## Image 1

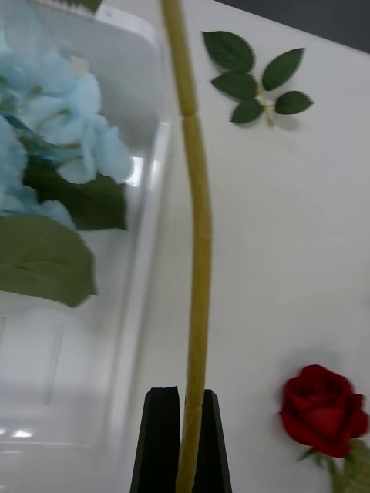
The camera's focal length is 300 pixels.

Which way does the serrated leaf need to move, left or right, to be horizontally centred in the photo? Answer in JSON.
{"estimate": "left"}
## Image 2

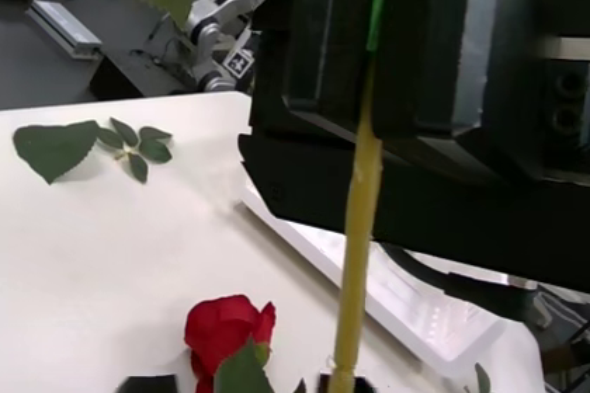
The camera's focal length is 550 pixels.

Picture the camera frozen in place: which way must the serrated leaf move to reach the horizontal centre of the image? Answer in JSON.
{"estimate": "right"}
